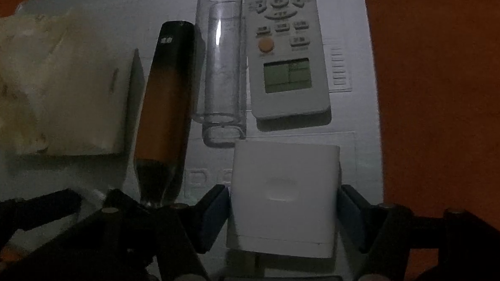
How far is the orange cloth from me, looking through this camera, in m? A rough figure will do. Digits only.
=> 0.23
How wide is the white charger block where the fingers would close on it, in m? A rough figure will do. Digits only.
=> 0.05
Depth estimate for the white charger block, please. [m] A rough figure will do. Digits only.
=> 0.14
